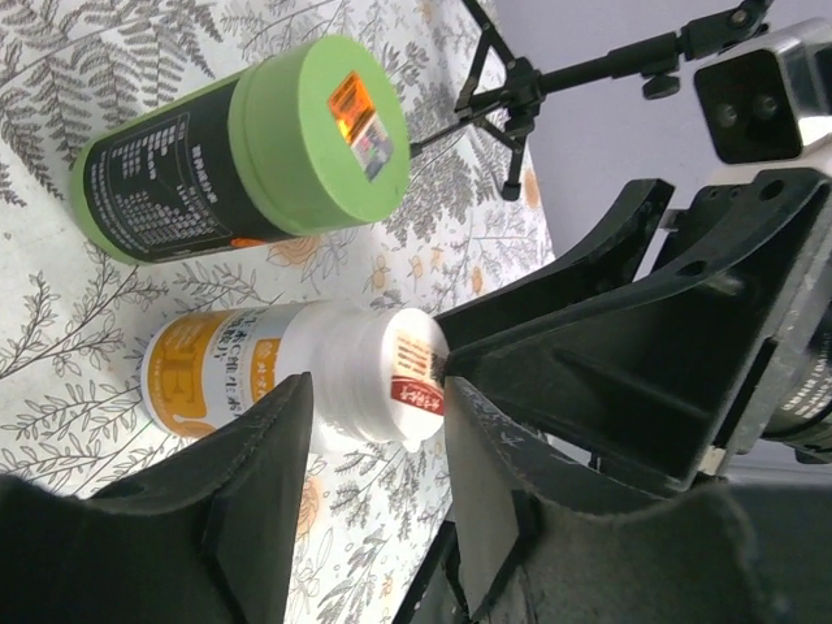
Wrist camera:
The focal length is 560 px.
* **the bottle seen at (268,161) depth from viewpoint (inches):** 5.4
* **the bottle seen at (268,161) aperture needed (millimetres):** 45
